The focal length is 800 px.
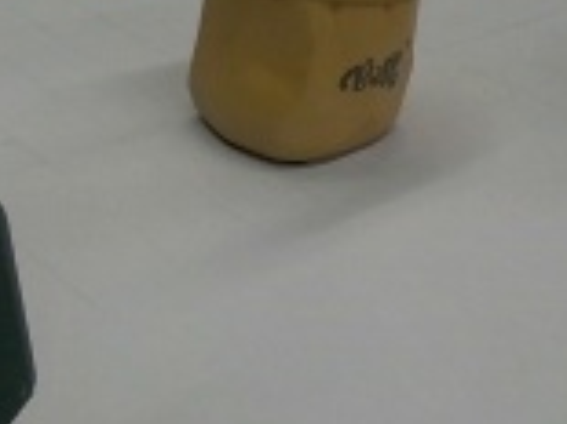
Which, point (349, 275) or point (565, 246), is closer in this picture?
point (349, 275)

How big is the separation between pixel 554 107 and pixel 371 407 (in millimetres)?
223

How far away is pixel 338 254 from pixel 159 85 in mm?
126

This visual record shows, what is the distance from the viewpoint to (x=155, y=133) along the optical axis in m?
0.300

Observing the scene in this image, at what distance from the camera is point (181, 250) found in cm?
24.1

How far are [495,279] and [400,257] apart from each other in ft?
0.101

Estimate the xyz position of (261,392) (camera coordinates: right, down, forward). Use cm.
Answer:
(-0.5, 4.5, 19.4)

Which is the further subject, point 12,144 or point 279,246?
point 12,144

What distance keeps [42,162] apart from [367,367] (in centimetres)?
13.5

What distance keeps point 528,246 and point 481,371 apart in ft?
0.226

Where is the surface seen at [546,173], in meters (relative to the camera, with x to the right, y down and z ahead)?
(0.105, -0.015, 0.309)

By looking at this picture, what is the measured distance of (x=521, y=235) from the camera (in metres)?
0.266

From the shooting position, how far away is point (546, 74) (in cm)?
39.8

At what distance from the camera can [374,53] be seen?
281 mm

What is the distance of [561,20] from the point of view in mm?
480

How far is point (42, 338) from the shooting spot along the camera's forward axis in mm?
204

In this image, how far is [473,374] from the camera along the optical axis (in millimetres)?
205

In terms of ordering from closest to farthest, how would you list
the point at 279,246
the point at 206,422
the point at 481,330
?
the point at 206,422 → the point at 481,330 → the point at 279,246

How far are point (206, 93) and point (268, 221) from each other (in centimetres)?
6.0

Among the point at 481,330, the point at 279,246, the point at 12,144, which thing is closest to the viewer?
the point at 481,330

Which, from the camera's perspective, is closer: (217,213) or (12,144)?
(217,213)

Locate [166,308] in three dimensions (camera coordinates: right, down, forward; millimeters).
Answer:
(-31, 26, 218)

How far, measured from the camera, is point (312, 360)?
0.674ft
